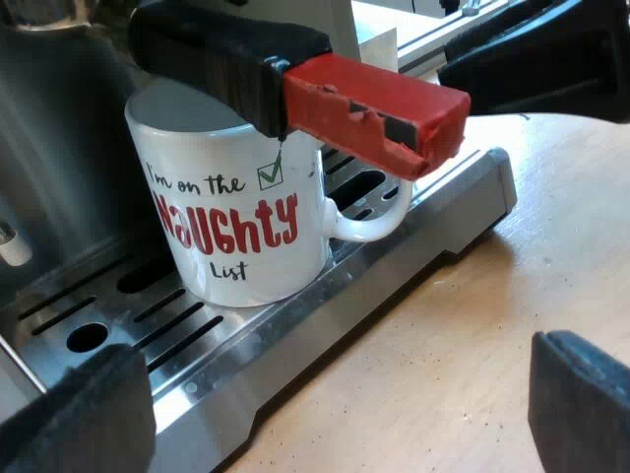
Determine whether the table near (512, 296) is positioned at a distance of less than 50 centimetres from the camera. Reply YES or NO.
YES
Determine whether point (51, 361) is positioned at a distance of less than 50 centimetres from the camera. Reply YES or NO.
YES
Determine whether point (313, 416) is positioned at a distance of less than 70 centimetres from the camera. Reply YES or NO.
YES
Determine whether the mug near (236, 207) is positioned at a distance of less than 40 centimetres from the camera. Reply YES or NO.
YES
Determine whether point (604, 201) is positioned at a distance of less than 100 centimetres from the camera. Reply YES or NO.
YES
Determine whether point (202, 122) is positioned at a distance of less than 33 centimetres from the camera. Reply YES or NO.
YES
